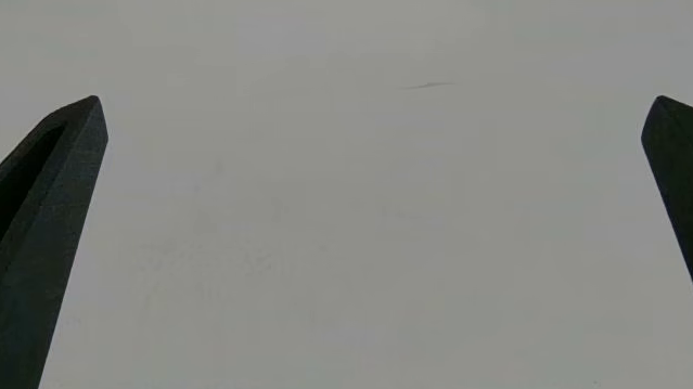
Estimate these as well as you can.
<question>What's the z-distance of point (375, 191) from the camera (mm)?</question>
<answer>That's 284mm.</answer>
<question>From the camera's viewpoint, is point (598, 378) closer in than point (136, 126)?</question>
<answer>yes</answer>
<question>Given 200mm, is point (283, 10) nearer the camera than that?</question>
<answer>no</answer>
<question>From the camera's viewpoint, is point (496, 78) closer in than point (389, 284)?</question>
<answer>no</answer>
